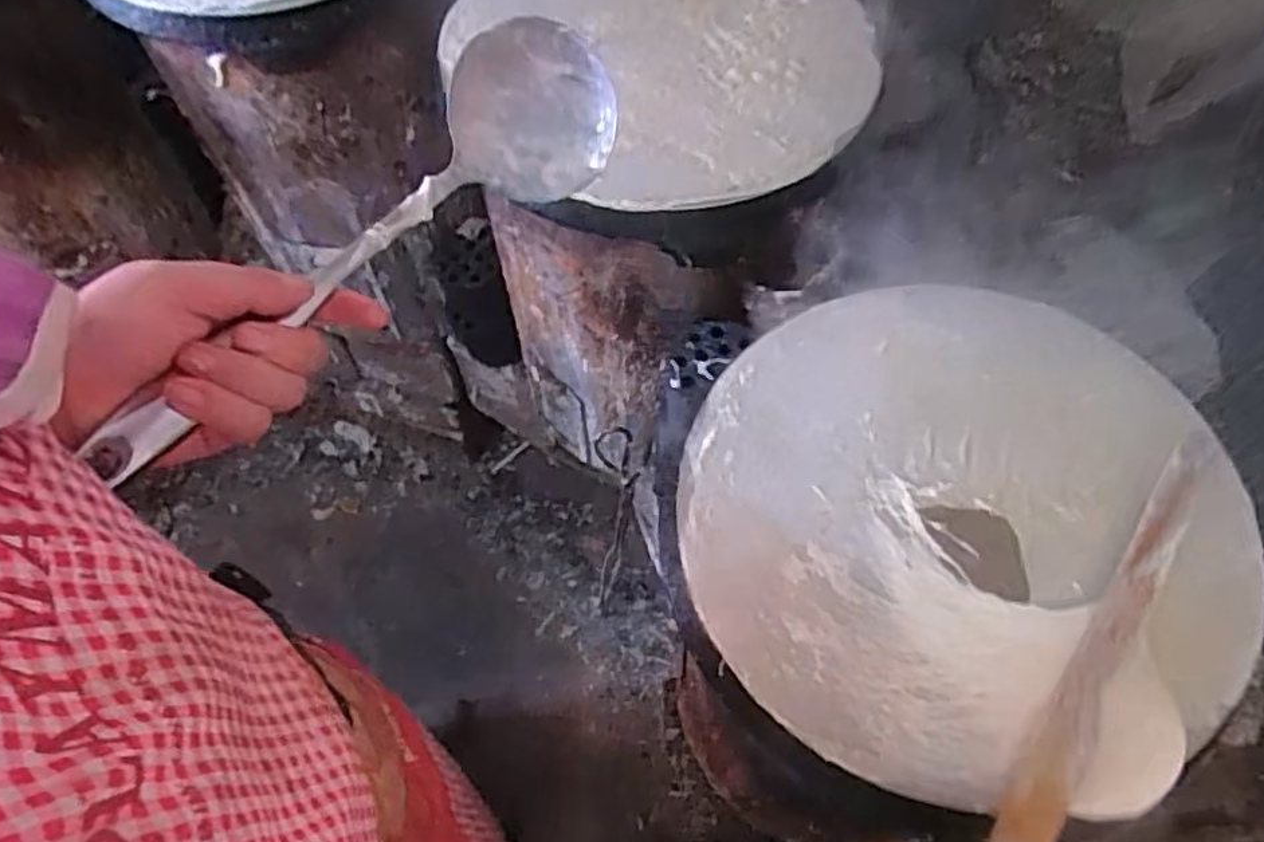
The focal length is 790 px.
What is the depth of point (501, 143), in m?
0.367
